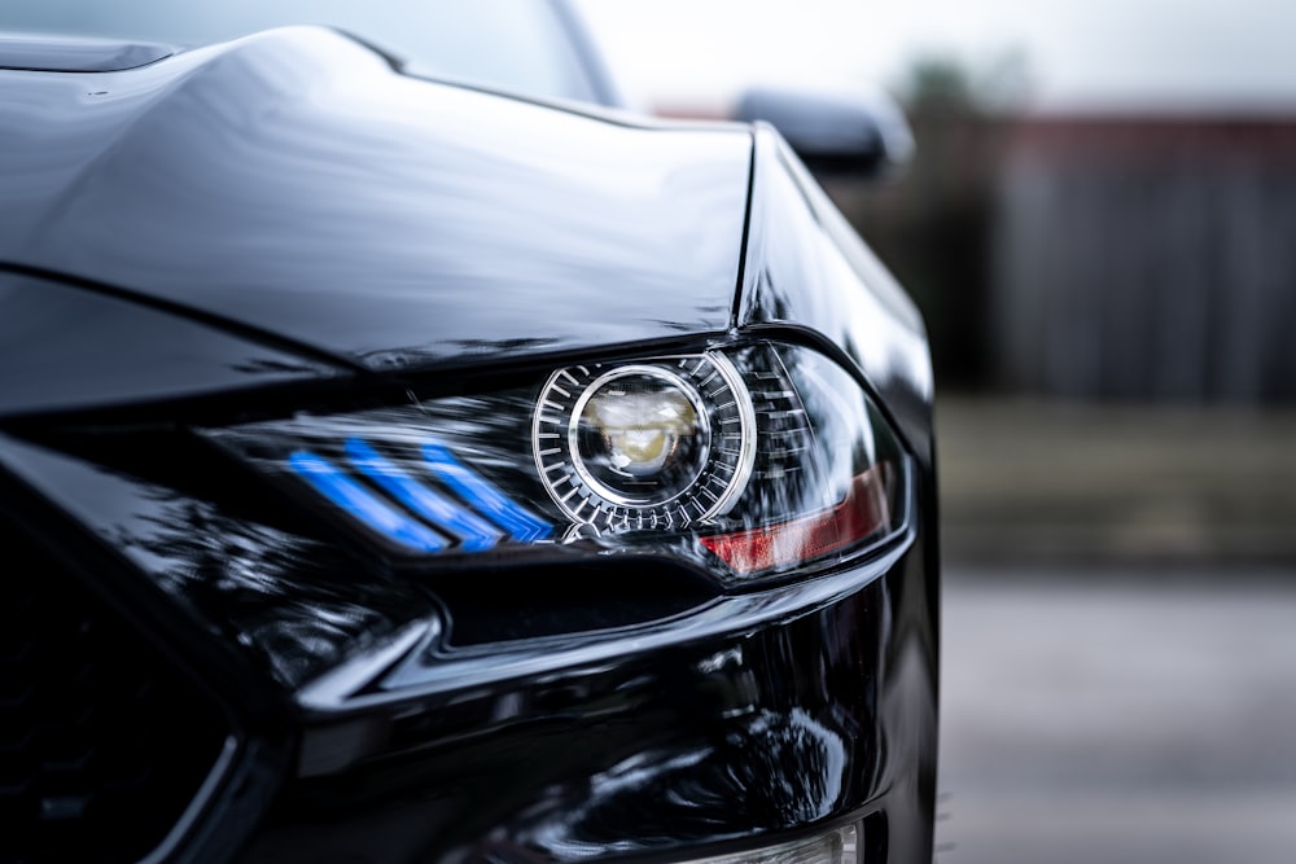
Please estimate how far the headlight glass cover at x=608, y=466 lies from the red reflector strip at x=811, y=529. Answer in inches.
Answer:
About 5.7 in.
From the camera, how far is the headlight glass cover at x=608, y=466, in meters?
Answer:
About 1.208 m.
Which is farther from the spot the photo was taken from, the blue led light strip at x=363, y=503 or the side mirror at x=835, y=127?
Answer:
The side mirror.
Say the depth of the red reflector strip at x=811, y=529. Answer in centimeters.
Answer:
About 123.6 cm.
